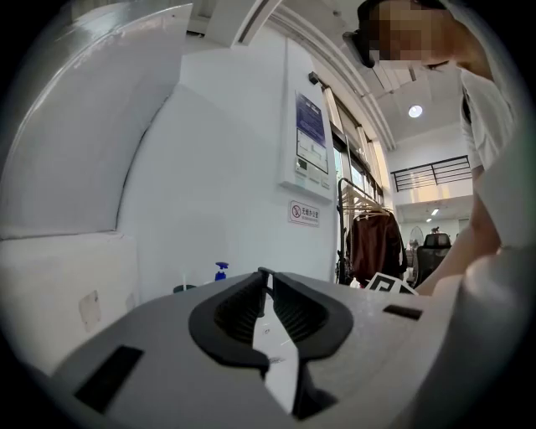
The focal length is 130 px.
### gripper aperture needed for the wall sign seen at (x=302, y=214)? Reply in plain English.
Probably around 11.6 cm.

